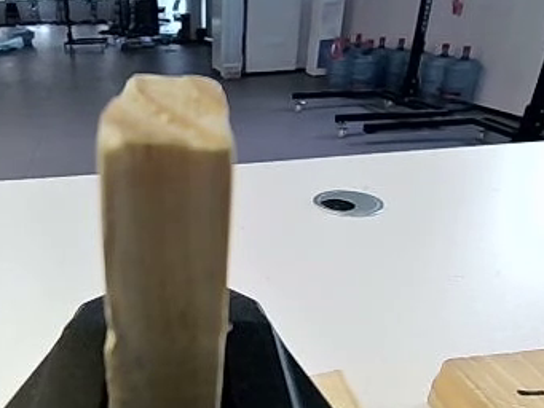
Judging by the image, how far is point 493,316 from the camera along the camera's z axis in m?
0.302

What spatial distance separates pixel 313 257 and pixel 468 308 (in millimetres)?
98

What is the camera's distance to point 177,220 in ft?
0.184

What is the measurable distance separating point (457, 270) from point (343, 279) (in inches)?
3.05

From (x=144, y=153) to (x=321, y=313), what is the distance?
248 millimetres

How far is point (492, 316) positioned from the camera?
30.1cm

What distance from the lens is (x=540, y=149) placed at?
60.4 centimetres

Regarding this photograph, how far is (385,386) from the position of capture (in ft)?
0.771

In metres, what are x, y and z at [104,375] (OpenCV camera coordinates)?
(-0.023, 0.024, 0.062)

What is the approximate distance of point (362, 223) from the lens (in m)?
0.404

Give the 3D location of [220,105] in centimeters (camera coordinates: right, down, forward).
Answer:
(-0.7, -1.3, 6.4)

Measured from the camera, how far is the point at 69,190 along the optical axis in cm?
43.3

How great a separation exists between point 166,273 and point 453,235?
0.370 meters

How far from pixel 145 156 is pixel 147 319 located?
20mm

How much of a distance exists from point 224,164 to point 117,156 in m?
0.013

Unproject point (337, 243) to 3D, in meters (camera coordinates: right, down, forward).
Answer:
(0.047, 0.030, 0.370)

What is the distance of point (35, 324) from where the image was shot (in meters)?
0.252

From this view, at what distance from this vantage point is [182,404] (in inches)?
2.27
